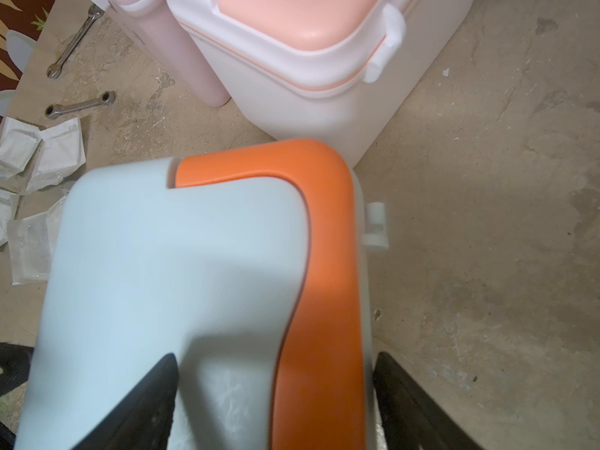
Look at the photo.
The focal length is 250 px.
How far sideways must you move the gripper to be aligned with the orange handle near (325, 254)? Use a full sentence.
The lateral move that lines the hand up with the orange handle near (325, 254) is 18 mm right.
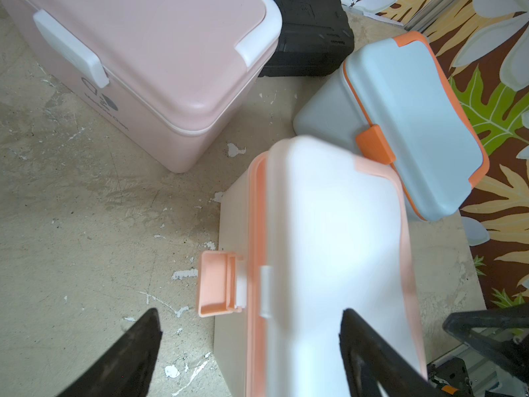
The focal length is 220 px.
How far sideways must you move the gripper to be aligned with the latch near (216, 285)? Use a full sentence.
The lateral move that lines the hand up with the latch near (216, 285) is 26 mm left.
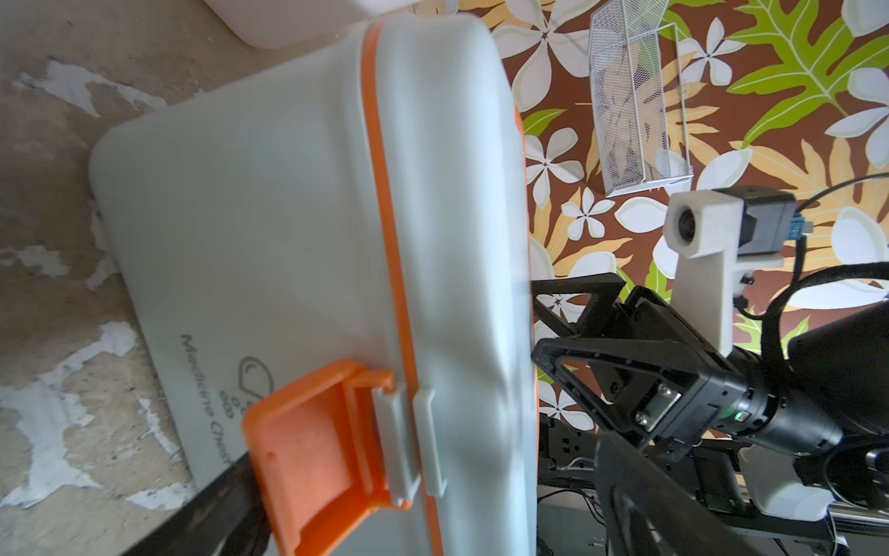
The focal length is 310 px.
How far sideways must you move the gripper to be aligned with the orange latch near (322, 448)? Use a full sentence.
The lateral move that lines the hand up with the orange latch near (322, 448) is 32 mm left.
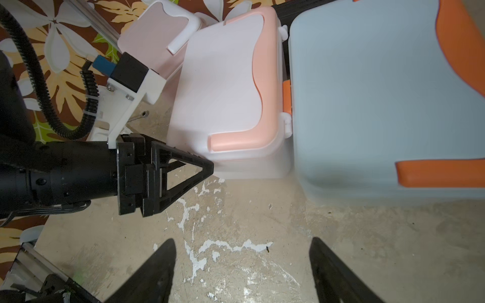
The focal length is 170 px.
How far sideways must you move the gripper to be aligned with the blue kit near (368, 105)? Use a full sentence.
The lateral move that lines the hand up with the blue kit near (368, 105) is 110 mm right.
